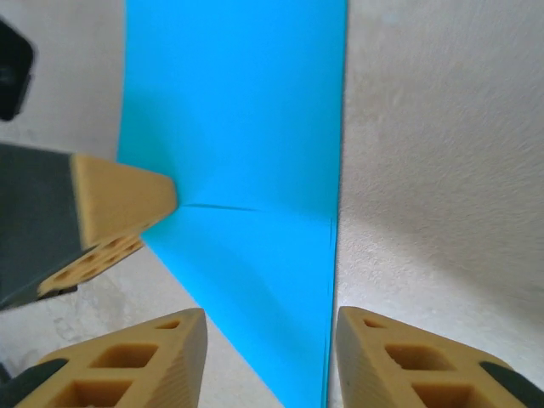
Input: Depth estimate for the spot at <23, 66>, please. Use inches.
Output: about 6.5in
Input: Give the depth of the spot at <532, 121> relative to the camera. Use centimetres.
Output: about 9.1cm
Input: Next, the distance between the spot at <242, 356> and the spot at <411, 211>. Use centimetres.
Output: about 10.9cm
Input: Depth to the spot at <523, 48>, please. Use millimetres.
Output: about 91mm
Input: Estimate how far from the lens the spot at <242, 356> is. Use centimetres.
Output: about 16.4cm
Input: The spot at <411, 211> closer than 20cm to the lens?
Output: yes
